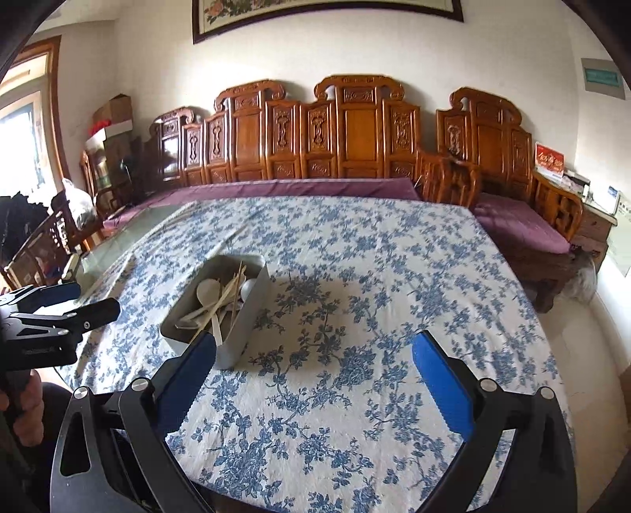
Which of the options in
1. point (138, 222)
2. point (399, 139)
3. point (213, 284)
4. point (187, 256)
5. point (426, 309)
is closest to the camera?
point (426, 309)

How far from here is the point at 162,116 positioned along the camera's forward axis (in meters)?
1.362

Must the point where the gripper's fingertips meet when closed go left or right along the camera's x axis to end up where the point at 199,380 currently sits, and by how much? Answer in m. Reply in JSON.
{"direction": "left", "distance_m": 0.051}

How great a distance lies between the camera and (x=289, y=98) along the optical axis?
4.020 feet

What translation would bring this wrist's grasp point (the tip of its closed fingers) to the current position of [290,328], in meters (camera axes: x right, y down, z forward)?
(-0.038, 0.058, 0.229)

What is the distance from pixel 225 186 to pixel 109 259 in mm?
937

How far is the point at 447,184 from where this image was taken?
28.55 inches

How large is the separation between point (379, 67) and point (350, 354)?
1.484 m

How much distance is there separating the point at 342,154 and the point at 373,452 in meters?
1.365

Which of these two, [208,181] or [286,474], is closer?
[286,474]

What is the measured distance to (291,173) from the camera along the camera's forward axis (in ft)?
4.535

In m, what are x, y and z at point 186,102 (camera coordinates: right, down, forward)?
(-0.944, -1.219, 1.310)

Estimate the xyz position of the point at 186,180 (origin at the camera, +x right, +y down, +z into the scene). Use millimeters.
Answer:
(-950, -642, 1547)

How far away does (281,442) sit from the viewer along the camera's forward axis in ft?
0.719

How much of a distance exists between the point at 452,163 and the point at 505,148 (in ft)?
2.236

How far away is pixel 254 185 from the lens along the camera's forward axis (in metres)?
1.321

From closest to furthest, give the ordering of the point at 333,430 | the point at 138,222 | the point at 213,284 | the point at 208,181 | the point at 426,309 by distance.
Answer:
the point at 333,430
the point at 426,309
the point at 213,284
the point at 138,222
the point at 208,181

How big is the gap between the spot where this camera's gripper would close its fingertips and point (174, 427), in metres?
0.087

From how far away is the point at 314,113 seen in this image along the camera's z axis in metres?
1.215

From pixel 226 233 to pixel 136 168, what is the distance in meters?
1.605

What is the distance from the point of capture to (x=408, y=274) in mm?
440

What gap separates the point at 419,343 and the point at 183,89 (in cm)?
204.7

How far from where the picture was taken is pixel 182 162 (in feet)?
4.938

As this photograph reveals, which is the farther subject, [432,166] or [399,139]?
[399,139]

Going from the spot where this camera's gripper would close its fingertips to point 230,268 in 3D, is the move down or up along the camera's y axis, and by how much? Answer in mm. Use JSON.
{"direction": "up", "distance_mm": 32}

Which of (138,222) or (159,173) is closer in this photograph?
(138,222)

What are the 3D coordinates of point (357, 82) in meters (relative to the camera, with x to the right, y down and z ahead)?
(0.242, -1.037, 1.068)
